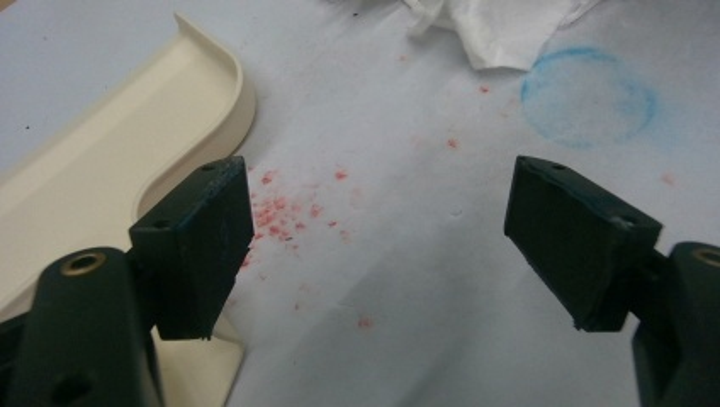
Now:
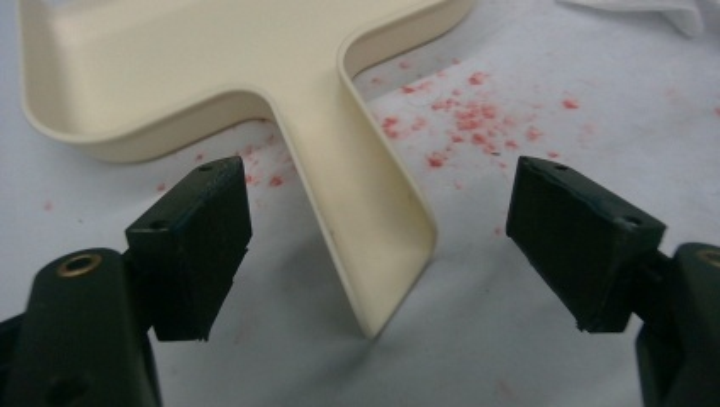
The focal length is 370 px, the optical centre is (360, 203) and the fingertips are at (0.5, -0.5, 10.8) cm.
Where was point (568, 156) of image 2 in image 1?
[343, 221]
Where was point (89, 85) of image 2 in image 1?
out of view
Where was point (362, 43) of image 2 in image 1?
[156, 188]
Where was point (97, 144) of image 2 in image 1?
out of view
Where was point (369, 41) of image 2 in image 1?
[163, 183]
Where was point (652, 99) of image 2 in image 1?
[401, 148]
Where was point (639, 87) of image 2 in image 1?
[391, 141]
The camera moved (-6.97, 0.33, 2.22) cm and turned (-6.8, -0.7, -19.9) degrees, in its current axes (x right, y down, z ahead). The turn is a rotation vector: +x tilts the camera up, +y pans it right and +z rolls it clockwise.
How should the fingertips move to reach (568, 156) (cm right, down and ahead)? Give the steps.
In image 1: (343, 221)
Lens distortion: small
With the camera's turn undone = (343, 221) rotated by (6.8, 0.7, 19.9) degrees = (350, 172)
Parallax in x = 350 - 568 = -218 px
Pixels from centre = 350 - 360 = -10 px
Depth = (focal length * move right - pixels from centre * move ahead) / parallax = (370 * (-6.97) - (-10) * 2.22) / (-218) = (-2578.9 - (-22.2)) / (-218) = -2556.7 / (-218) = 11.7 cm
Right of the camera = (x - centre x) * depth / focal length = (568 - 360) * 11.7 / 370 = 6.6 cm
Down from the camera = (y - centre y) * depth / focal length = (156 - 203) * 11.7 / 370 = -1.5 cm
From the fingertips = (right, down, depth) - fingertips = (6.6, -1.5, 11.7) - (0.5, -0.5, 10.8) = (6.1, -1.0, 0.9) cm
If I closed now, would that point be between the fingertips? no
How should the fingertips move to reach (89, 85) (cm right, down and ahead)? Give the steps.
In image 1: out of view, so can't triangulate
Depth ≈ 14.8 cm
Right of the camera ≈ -11.0 cm
Down from the camera ≈ -4.8 cm
From the fingertips = (right, down, depth) - fingertips = (-11.0, -4.8, 14.8) - (0.5, -0.5, 10.8) = (-11.5, -4.3, 4.0) cm
If I closed now, would that point be between the fingertips? no
